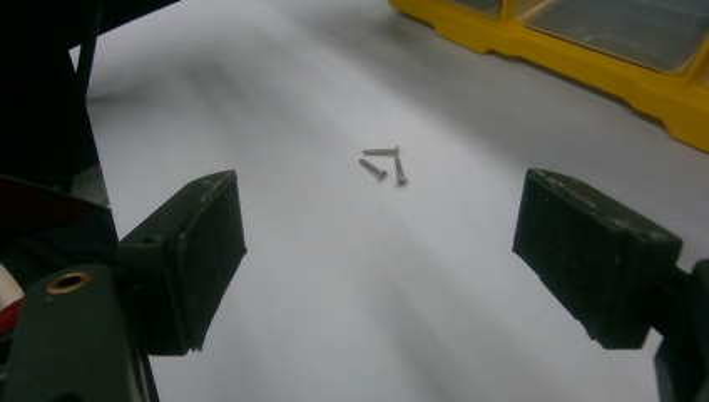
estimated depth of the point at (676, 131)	0.202 m
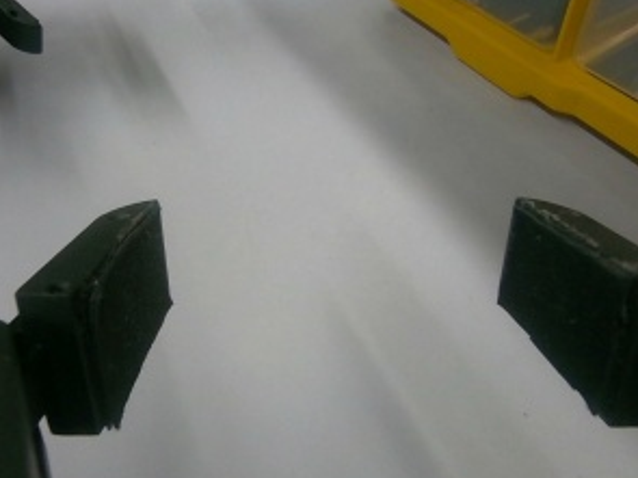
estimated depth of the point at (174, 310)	0.209 m
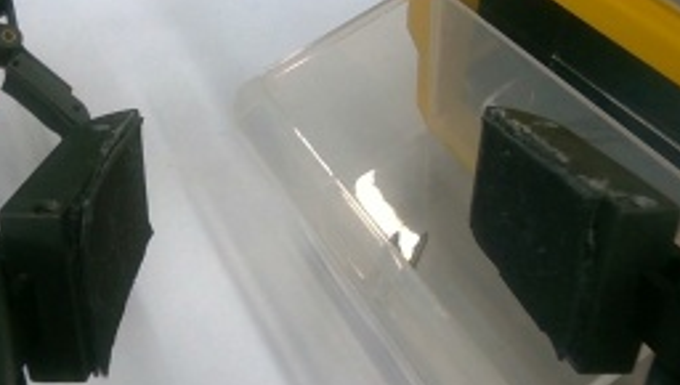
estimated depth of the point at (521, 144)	0.096 m
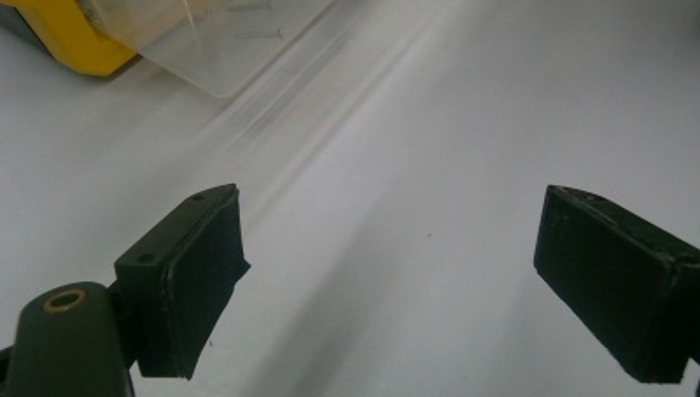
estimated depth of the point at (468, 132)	0.205 m
